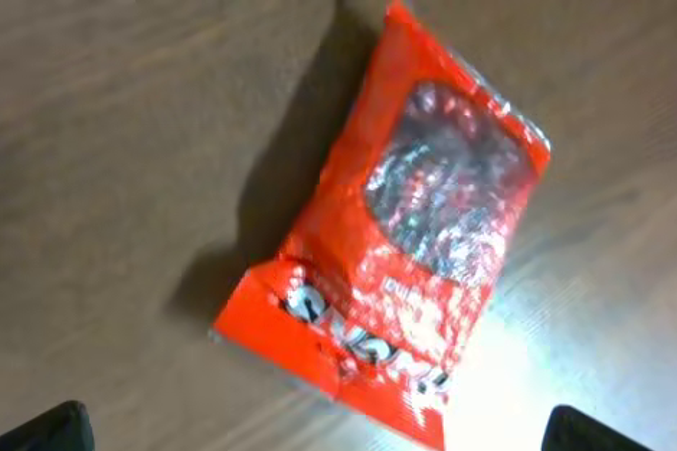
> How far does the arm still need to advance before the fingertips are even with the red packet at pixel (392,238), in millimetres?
approx. 99 mm
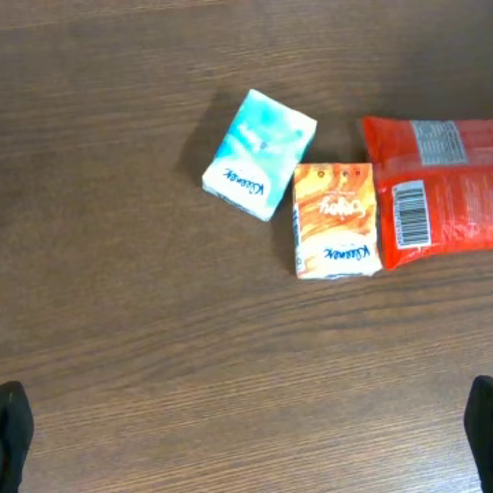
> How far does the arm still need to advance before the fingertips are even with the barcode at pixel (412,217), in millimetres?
approx. 200 mm
